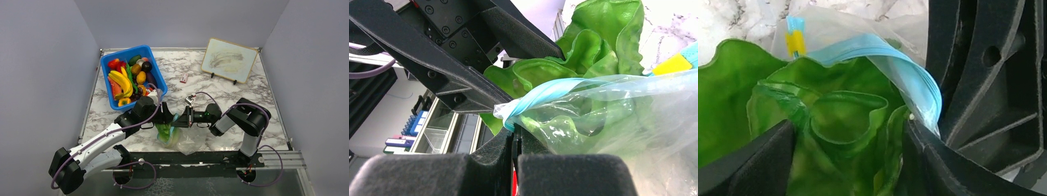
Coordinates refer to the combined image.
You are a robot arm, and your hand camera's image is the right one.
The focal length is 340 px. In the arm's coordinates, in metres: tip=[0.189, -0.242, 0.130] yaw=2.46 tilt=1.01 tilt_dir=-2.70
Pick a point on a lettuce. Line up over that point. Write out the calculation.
Lettuce: pixel (842, 127)
Spot straight below the gripper: (845, 126)
Offset right in the image ≈ -0.001 m
Offset up in the image ≈ -0.001 m
Image right, in the arm's axes = (cos(yaw), sin(yaw)) = (cos(2.46), sin(2.46)) = (-0.777, 0.630)
Image up, in the arm's axes = (-sin(yaw), cos(yaw)) = (-0.630, -0.777)
Move = offset right × image right + offset up × image up = -0.001 × (-0.777, 0.630) + (-0.001) × (-0.630, -0.777) = (0.001, 0.000) m
New position = tip + move = (0.189, -0.242) + (0.001, 0.000) = (0.190, -0.242) m
Length of the move = √(0.001² + 0.000²) = 0.001 m
Already lined up (within 0.02 m)? 0.001 < 0.02, so yes
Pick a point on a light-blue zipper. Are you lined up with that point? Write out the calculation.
Light-blue zipper: pixel (882, 59)
Spot straight below the gripper: (845, 126)
Offset right in the image ≈ 0.011 m
Offset up in the image ≈ 0.028 m
Image right, in the arm's axes = (cos(yaw), sin(yaw)) = (cos(2.46), sin(2.46)) = (-0.777, 0.630)
Image up, in the arm's axes = (-sin(yaw), cos(yaw)) = (-0.630, -0.777)
Move = offset right × image right + offset up × image up = 0.011 × (-0.777, 0.630) + 0.028 × (-0.630, -0.777) = (-0.026, -0.015) m
New position = tip + move = (0.189, -0.242) + (-0.026, -0.015) = (0.163, -0.257) m
Length of the move = √((-0.026)² + (-0.015)²) = 0.030 m
Lined up (within 0.02 m)? 0.030 ≥ 0.02, so no
